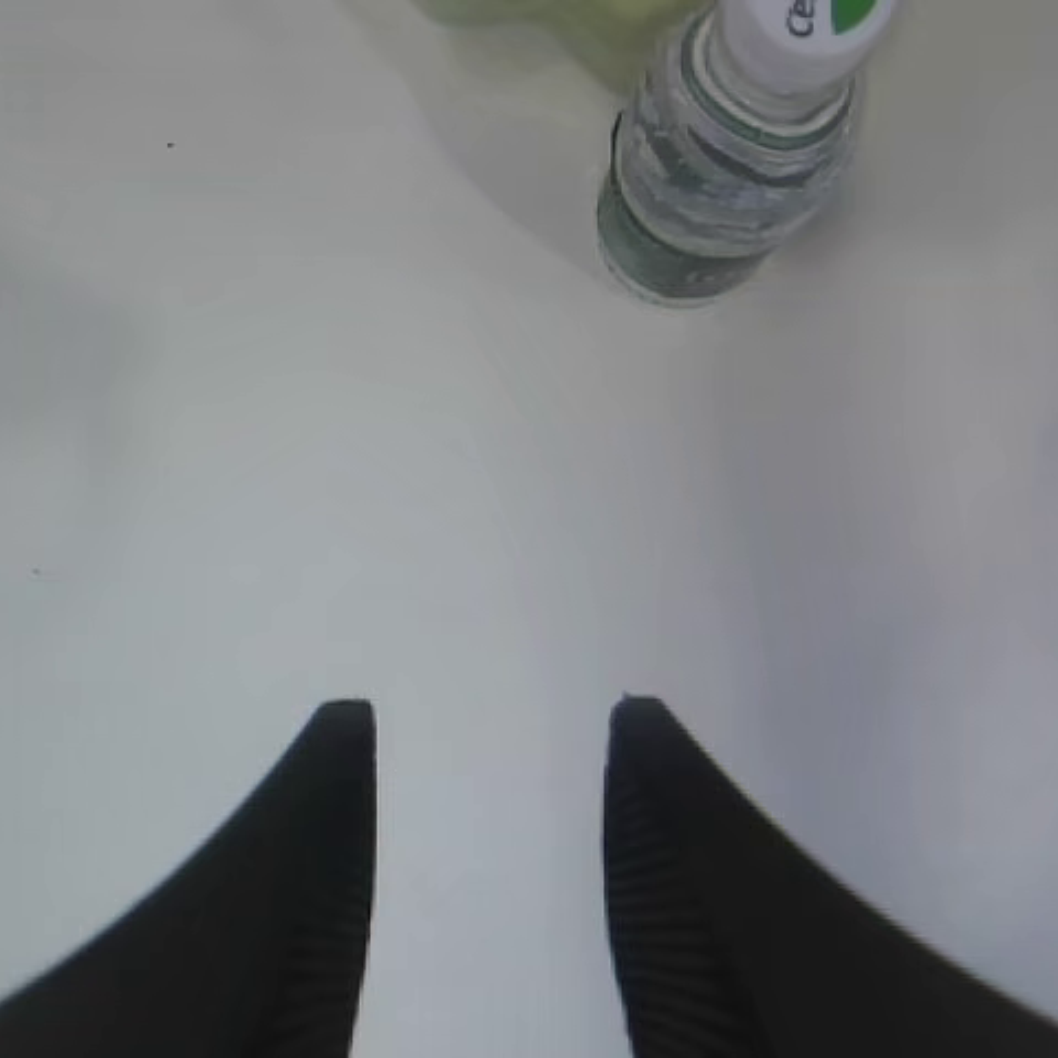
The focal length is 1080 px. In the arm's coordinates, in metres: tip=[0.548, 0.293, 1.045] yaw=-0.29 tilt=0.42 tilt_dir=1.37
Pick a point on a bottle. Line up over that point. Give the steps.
Bottle: at (735, 133)
Going straight down, the gripper lands at: (507, 626)
Offset right in the image ~ 0.053 m
Offset up in the image ~ 0.124 m
Image right, in the arm's axes = (cos(yaw), sin(yaw)) = (cos(-0.29), sin(-0.29)) = (0.958, -0.286)
Image up, in the arm's axes = (-sin(yaw), cos(yaw)) = (0.286, 0.958)
Move = offset right * image right + offset up * image up = 0.053 * (0.958, -0.286) + 0.124 * (0.286, 0.958) = (0.086, 0.104) m
Goal = tip + move = (0.548, 0.293) + (0.086, 0.104) = (0.634, 0.397) m
Distance to move = sqrt(0.086**2 + 0.104**2) = 0.135 m
Lined up before moving (within 0.02 m)? 0.135 >= 0.02, so no
